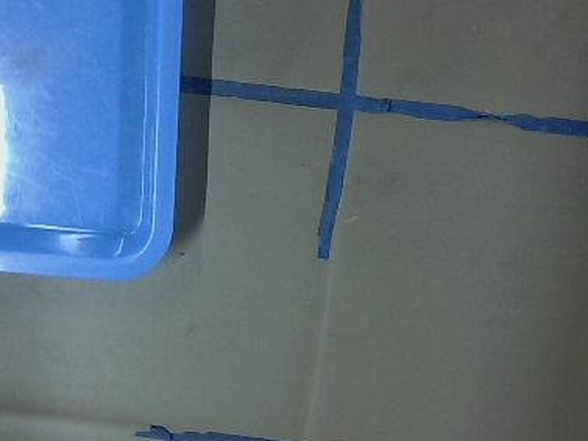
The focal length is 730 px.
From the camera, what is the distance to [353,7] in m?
0.438

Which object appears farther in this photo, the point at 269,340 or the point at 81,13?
the point at 269,340

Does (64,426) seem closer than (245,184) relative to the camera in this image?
No

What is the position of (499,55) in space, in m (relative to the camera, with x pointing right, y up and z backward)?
(0.125, 0.101, -0.442)

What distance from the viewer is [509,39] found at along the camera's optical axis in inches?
17.34

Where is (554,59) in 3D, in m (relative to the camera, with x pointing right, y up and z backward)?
(0.158, 0.098, -0.442)

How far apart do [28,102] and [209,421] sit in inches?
9.54

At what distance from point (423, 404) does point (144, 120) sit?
0.863ft

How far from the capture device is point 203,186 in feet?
1.519

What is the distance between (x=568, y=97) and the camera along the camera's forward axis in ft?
1.466

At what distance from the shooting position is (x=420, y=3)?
43.7 cm

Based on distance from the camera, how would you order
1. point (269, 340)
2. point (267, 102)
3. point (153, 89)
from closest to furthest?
point (153, 89)
point (267, 102)
point (269, 340)

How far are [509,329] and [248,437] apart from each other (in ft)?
0.625

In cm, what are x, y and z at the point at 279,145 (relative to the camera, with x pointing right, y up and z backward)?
(-0.9, 4.7, -45.7)

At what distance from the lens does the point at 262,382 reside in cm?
49.0

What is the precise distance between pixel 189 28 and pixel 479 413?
0.316m

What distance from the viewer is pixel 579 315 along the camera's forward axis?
475 mm

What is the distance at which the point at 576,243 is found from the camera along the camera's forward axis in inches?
18.33

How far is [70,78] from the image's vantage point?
0.451 meters

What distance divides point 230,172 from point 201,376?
0.141m

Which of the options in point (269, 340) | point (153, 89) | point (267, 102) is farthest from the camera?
point (269, 340)

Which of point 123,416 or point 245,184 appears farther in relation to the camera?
point 123,416

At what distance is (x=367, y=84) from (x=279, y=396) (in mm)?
215
